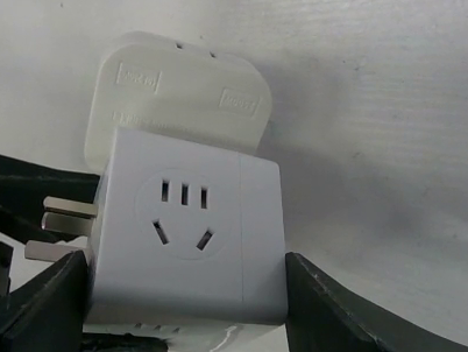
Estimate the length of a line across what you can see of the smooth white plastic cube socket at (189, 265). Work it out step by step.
Actual size: about 6.9 cm
Opposite edges: (175, 349), (211, 147)
Apparent size = sqrt((211 - 175)^2 + (349 - 147)^2) = 205 px
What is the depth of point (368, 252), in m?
0.19
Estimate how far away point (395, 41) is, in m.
0.16
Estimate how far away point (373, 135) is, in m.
0.18
